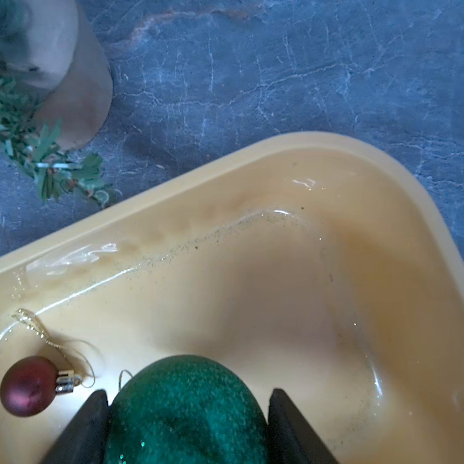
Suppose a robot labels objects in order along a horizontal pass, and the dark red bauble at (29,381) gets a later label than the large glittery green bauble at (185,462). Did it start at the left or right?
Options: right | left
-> right
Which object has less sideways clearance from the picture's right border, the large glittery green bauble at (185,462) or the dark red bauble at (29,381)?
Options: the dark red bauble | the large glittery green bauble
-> the large glittery green bauble
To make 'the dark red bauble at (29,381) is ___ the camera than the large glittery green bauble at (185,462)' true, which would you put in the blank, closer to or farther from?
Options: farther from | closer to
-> farther from
